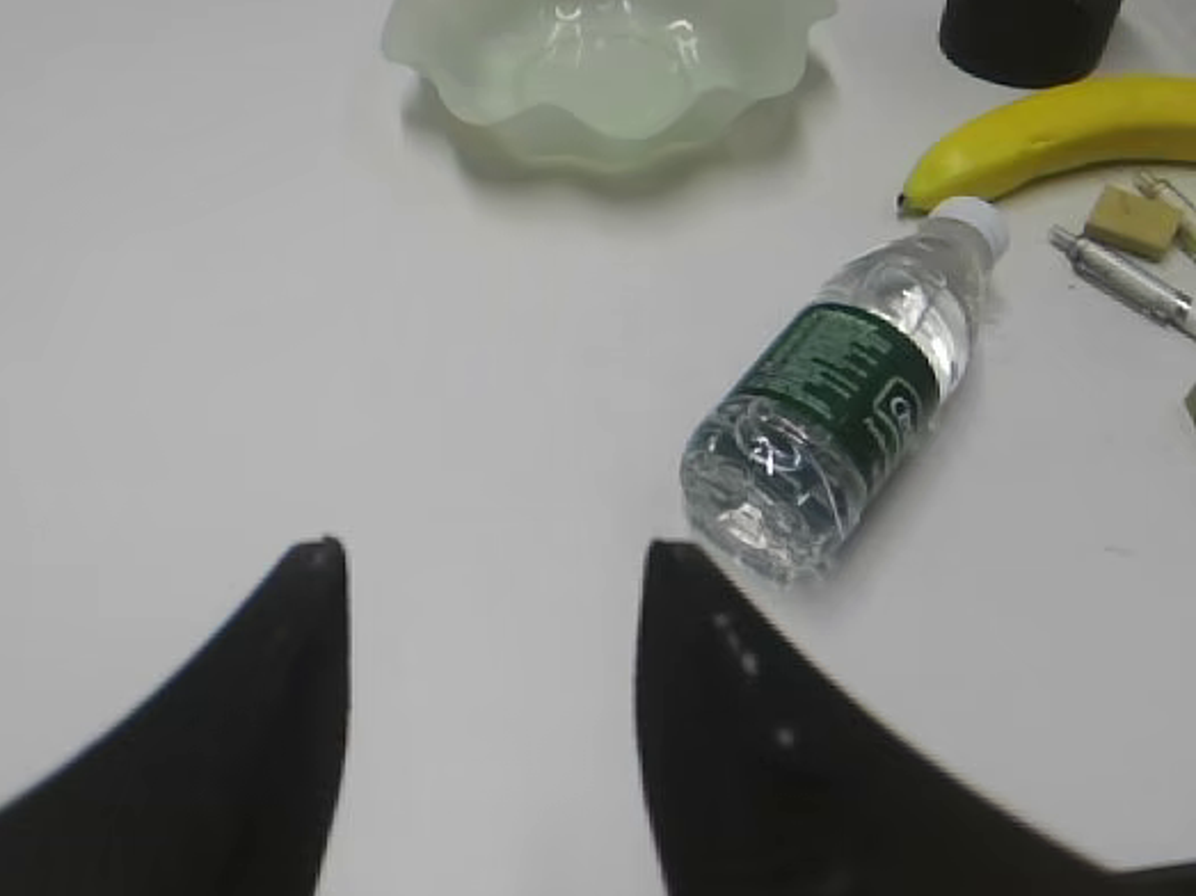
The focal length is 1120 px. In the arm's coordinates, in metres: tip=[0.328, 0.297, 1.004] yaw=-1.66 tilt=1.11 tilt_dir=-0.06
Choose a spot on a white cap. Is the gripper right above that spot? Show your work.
White cap: at (970, 211)
Where the gripper would land: below the picture
Error right in the picture ~ 0.185 m
Error up in the picture ~ 0.281 m
Picture right, in the arm's axes = (cos(yaw), sin(yaw)) = (cos(-1.66), sin(-1.66)) = (-0.089, -0.996)
Picture up, in the arm's axes = (-sin(yaw), cos(yaw)) = (0.996, -0.089)
Move = error right * picture right + error up * picture up = 0.185 * (-0.089, -0.996) + 0.281 * (0.996, -0.089) = (0.263, -0.209) m
Goal = tip + move = (0.328, 0.297) + (0.263, -0.209) = (0.591, 0.088) m
Distance to move = sqrt(0.263**2 + (-0.209)**2) = 0.336 m
Lined up (within 0.02 m)? 0.336 >= 0.02, so no
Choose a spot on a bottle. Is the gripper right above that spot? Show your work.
Bottle: at (787, 465)
Where the gripper would land: below the picture
Error right in the picture ~ 0.089 m
Error up in the picture ~ 0.156 m
Picture right, in the arm's axes = (cos(yaw), sin(yaw)) = (cos(-1.66), sin(-1.66)) = (-0.089, -0.996)
Picture up, in the arm's axes = (-sin(yaw), cos(yaw)) = (0.996, -0.089)
Move = error right * picture right + error up * picture up = 0.089 * (-0.089, -0.996) + 0.156 * (0.996, -0.089) = (0.147, -0.103) m
Goal = tip + move = (0.328, 0.297) + (0.147, -0.103) = (0.475, 0.194) m
Distance to move = sqrt(0.147**2 + (-0.103)**2) = 0.179 m
Lined up (within 0.02 m)? 0.179 >= 0.02, so no
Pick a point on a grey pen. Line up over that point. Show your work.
Grey pen: at (1096, 264)
Where the gripper would land: below the picture
Error right in the picture ~ 0.244 m
Error up in the picture ~ 0.281 m
Picture right, in the arm's axes = (cos(yaw), sin(yaw)) = (cos(-1.66), sin(-1.66)) = (-0.089, -0.996)
Picture up, in the arm's axes = (-sin(yaw), cos(yaw)) = (0.996, -0.089)
Move = error right * picture right + error up * picture up = 0.244 * (-0.089, -0.996) + 0.281 * (0.996, -0.089) = (0.258, -0.268) m
Goal = tip + move = (0.328, 0.297) + (0.258, -0.268) = (0.586, 0.029) m
Distance to move = sqrt(0.258**2 + (-0.268)**2) = 0.372 m
Lined up already (within 0.02 m)? 0.372 >= 0.02, so no
